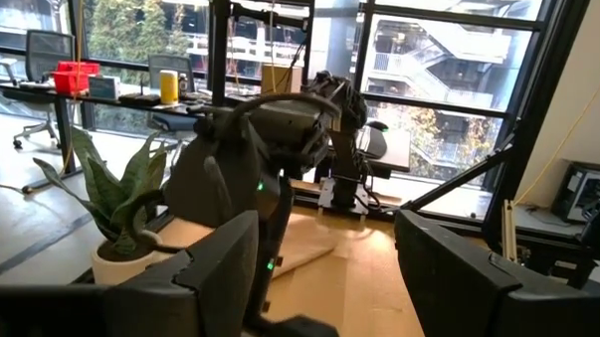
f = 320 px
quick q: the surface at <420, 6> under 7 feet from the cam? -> no
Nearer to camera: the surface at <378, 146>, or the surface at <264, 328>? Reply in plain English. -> It looks like the surface at <264, 328> is nearer.
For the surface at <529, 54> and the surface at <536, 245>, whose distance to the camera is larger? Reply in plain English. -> My answer is the surface at <529, 54>.
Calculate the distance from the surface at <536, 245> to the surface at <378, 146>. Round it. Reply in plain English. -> They're about 2 feet apart.
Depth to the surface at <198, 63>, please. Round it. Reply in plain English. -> Depth: 11 feet.
